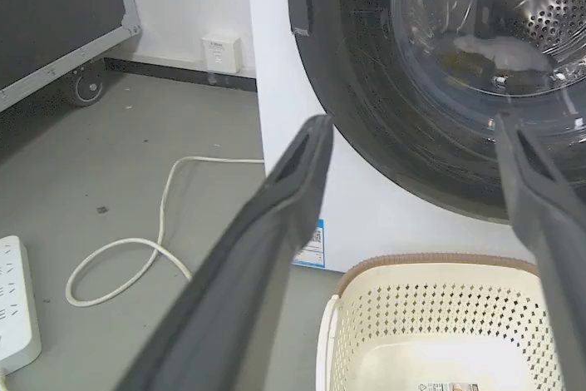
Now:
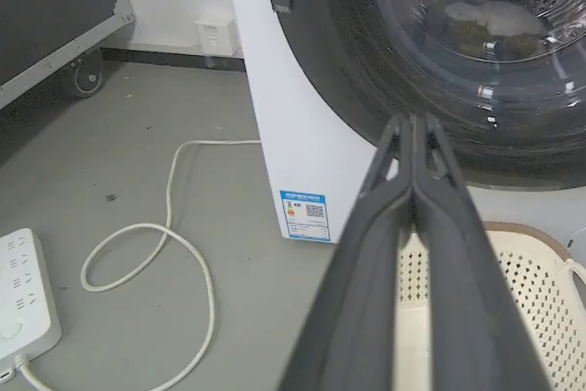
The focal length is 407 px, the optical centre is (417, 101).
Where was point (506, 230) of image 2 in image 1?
[506, 265]
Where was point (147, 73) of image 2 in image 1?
[148, 86]
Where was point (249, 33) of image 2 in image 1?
[264, 53]
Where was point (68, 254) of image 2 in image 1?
[54, 266]
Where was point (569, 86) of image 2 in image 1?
[579, 122]
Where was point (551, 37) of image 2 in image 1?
[559, 74]
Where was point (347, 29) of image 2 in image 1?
[361, 55]
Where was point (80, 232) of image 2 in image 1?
[68, 244]
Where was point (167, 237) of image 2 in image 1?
[157, 254]
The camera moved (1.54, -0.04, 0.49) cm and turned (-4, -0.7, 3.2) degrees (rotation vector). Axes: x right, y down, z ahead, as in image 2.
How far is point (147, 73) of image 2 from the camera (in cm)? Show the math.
Same point in image 1: (148, 86)
Lens distortion: small
With the camera's turn undone = (148, 86) rotated by (4, 0.7, -3.2) degrees = (153, 73)
Shift in x = 153 − 147 = 6 px, too small to triangulate
Depth by eye ≈ 114.4 cm
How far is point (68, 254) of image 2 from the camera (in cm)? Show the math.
Same point in image 1: (54, 266)
Lens distortion: too large to triangulate
Depth by eye ≈ 65.5 cm
